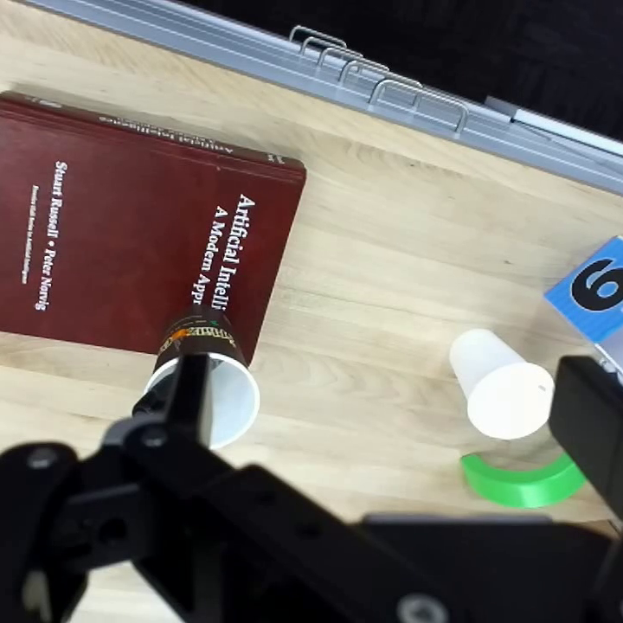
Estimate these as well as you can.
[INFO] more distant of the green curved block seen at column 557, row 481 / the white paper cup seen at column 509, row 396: The green curved block.
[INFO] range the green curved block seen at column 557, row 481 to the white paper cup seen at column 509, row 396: 207 mm.
